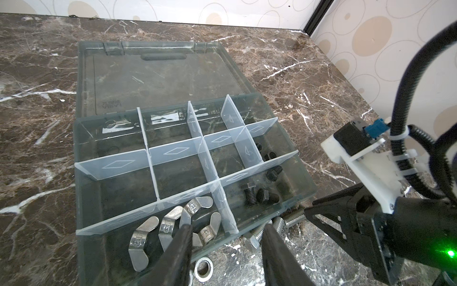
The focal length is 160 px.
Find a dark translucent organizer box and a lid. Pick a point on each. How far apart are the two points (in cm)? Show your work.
Dark translucent organizer box: at (167, 136), depth ≈ 27.8 cm
Lid: at (131, 74), depth ≈ 31.9 cm
Offset across the image ≈ 14.5 cm
Depth offset = 31.9 - 27.8 = 4.1 cm
Distance = sqrt(offset across the image^2 + depth offset^2) = sqrt(14.5^2 + 4.1^2) = 15.1 cm
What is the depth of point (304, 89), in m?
0.451
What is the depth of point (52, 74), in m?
0.276
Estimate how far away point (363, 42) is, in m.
0.545
